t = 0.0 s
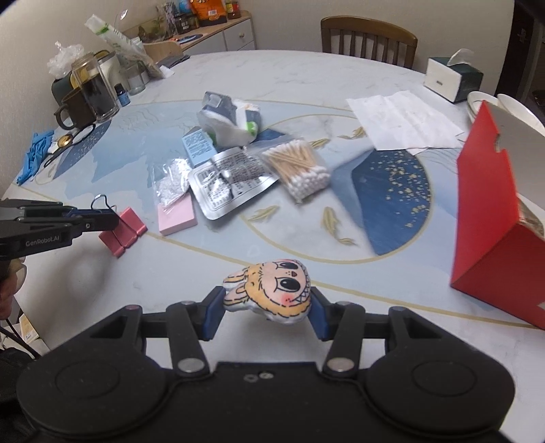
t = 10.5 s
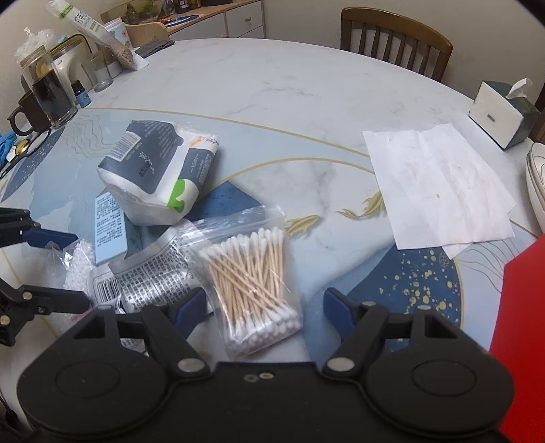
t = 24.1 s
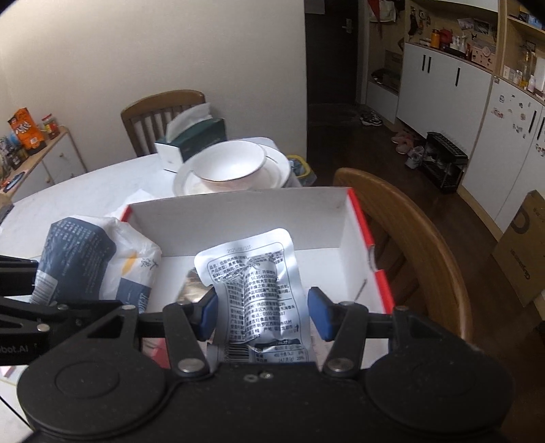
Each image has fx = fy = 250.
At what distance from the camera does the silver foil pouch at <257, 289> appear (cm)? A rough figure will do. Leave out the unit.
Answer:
14
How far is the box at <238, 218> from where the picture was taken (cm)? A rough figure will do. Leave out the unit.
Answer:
31
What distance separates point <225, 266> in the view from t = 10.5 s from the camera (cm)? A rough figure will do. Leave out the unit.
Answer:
16
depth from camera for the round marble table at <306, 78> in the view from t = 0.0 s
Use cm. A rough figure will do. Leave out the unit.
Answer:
44
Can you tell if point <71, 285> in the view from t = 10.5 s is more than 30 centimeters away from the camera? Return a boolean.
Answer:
false
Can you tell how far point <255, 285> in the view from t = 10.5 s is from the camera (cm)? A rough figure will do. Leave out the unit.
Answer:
15
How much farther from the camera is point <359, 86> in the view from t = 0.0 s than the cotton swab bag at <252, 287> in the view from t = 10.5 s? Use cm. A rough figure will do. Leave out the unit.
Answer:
25
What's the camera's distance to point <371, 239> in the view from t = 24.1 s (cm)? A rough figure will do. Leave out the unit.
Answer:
23
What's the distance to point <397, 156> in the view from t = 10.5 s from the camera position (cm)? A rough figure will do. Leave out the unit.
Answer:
23
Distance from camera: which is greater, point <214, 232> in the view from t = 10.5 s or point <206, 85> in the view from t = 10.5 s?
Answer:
point <206, 85> in the view from t = 10.5 s
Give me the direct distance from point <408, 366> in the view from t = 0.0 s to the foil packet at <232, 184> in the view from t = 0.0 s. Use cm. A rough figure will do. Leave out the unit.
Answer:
24
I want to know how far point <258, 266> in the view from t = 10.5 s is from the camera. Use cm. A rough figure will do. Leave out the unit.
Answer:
16
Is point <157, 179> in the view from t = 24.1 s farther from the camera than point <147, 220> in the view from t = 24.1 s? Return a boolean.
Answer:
true
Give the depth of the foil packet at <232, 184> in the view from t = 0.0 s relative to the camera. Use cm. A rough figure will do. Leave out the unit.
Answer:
26
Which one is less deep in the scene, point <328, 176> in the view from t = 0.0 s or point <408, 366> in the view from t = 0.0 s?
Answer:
point <408, 366> in the view from t = 0.0 s
